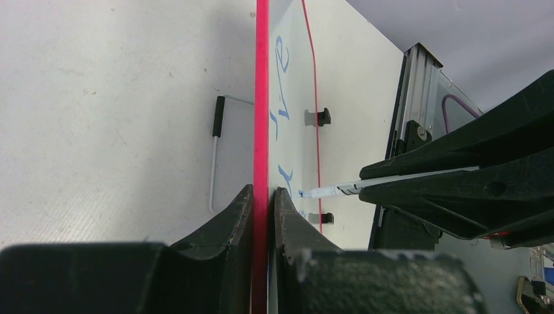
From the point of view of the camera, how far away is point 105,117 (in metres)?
0.297

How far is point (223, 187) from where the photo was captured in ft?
1.137

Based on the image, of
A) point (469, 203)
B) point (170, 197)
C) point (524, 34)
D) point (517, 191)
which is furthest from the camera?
point (524, 34)

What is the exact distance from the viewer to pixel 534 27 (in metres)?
0.546

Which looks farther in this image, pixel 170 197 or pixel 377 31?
pixel 377 31

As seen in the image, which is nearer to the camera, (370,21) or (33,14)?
(33,14)

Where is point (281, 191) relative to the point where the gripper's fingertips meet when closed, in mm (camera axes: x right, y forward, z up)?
(8, -21, 3)

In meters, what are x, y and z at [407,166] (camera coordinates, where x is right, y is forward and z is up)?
(0.085, 0.182, -0.004)

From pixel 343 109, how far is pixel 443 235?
32.3cm

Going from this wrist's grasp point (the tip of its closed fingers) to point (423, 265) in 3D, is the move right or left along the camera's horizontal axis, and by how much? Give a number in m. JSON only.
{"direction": "right", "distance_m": 0.022}

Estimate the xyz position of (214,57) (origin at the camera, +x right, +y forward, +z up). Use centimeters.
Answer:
(-8.1, 37.6, 13.7)

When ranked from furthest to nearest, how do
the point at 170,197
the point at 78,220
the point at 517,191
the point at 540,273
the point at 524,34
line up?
the point at 540,273, the point at 524,34, the point at 170,197, the point at 78,220, the point at 517,191

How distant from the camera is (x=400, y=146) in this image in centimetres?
52.9

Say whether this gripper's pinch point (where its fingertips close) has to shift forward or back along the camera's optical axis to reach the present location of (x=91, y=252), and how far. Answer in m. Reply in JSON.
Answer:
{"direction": "back", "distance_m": 0.116}

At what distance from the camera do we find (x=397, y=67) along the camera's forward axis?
58.6cm

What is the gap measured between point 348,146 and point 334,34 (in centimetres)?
20.6

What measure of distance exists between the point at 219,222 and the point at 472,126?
152mm

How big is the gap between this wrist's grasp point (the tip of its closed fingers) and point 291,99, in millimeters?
79

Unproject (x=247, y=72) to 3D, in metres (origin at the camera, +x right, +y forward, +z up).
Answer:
(-0.039, 0.398, 0.123)

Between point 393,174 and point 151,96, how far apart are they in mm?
273

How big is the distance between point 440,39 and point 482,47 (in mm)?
89

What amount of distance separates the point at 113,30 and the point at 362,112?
15.39 inches

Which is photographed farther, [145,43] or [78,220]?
[145,43]

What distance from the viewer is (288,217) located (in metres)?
0.098

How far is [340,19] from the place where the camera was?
1.704ft

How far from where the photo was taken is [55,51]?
0.285 meters

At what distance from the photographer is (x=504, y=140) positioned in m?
0.149
